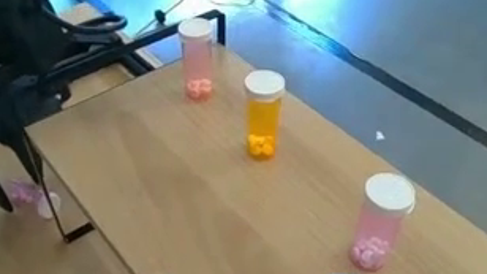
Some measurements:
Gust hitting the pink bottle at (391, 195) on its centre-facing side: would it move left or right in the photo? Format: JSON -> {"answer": "right"}
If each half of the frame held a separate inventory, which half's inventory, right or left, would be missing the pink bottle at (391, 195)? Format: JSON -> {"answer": "left"}
